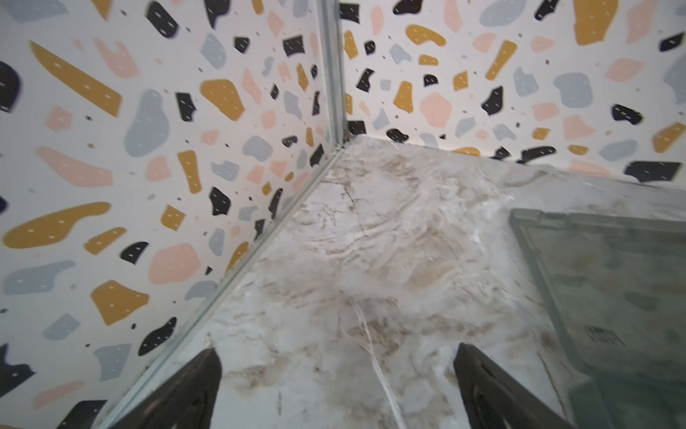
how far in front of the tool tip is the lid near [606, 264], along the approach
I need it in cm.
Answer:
The lid near [606, 264]: 16.6 cm.
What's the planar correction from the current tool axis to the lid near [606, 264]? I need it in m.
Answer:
Go 0.315 m to the right and 0.075 m down.
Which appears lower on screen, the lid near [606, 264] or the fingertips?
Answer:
The fingertips are lower in the image.
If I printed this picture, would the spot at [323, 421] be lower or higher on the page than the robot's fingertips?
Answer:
In the picture, the spot at [323, 421] appears lower than the robot's fingertips.
